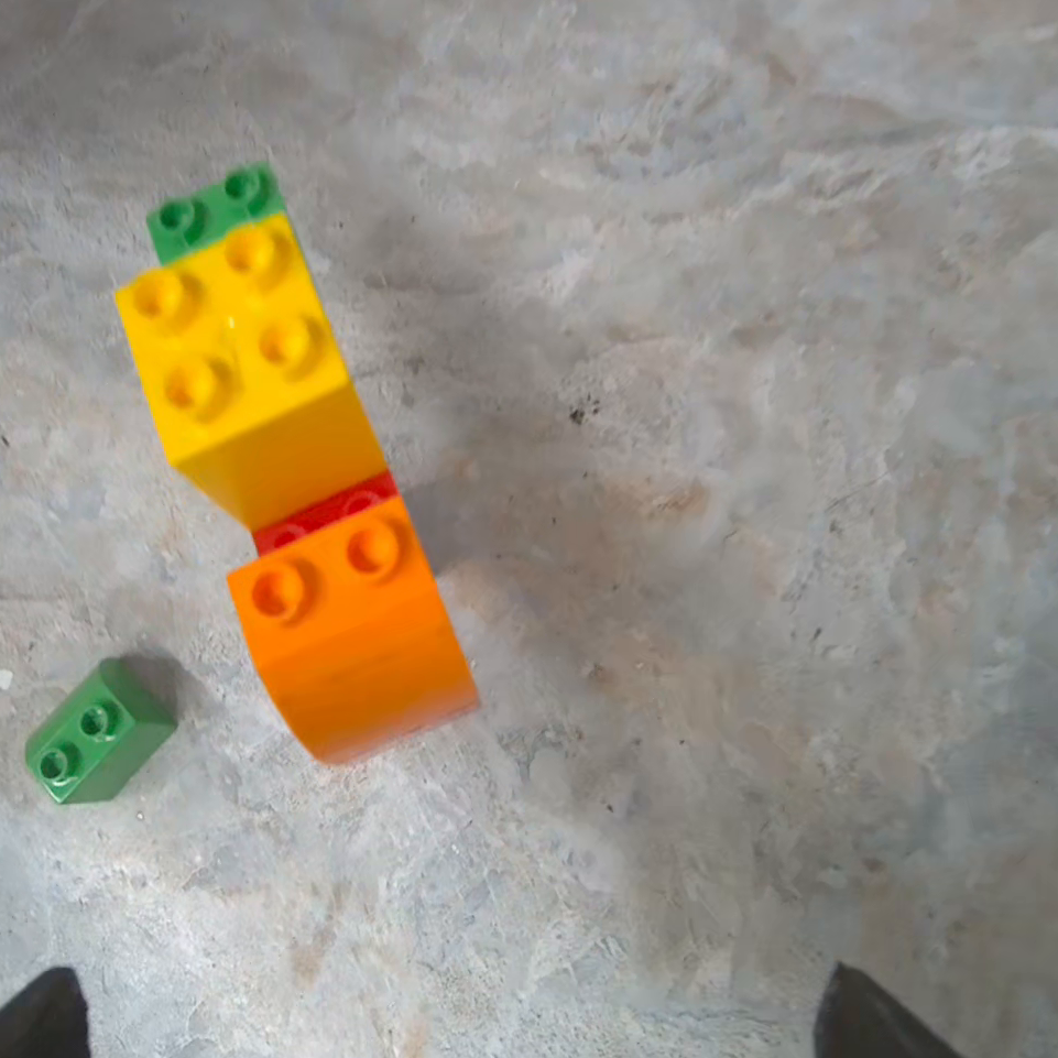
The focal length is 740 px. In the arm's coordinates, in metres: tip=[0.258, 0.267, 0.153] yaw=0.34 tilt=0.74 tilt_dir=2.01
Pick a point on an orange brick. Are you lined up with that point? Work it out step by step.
Orange brick: at (351, 637)
Going straight down, the gripper lands at: (485, 887)
Error right in the image ≈ -0.017 m
Error up in the image ≈ 0.047 m
Image right, in the arm's axes = (cos(yaw), sin(yaw)) = (cos(0.34), sin(0.34)) = (0.943, 0.333)
Image up, in the arm's axes = (-sin(yaw), cos(yaw)) = (-0.333, 0.943)
Move = error right × image right + error up × image up = -0.017 × (0.943, 0.333) + 0.047 × (-0.333, 0.943) = (-0.032, 0.039) m
New position = tip + move = (0.258, 0.267) + (-0.032, 0.039) = (0.226, 0.306) m
Distance to move = √((-0.032)² + 0.039²) = 0.050 m
Lined up (within 0.02 m)? 0.050 ≥ 0.02, so no
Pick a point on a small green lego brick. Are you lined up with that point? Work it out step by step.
Small green lego brick: at (94, 743)
Going straight down, the gripper lands at: (485, 887)
Error right in the image ≈ -0.116 m
Error up in the image ≈ 0.039 m
Image right, in the arm's axes = (cos(yaw), sin(yaw)) = (cos(0.34), sin(0.34)) = (0.943, 0.333)
Image up, in the arm's axes = (-sin(yaw), cos(yaw)) = (-0.333, 0.943)
Move = error right × image right + error up × image up = -0.116 × (0.943, 0.333) + 0.039 × (-0.333, 0.943) = (-0.122, -0.002) m
New position = tip + move = (0.258, 0.267) + (-0.122, -0.002) = (0.136, 0.265) m
Distance to move = √((-0.122)² + (-0.002)²) = 0.122 m
Lined up (within 0.02 m)? 0.122 ≥ 0.02, so no
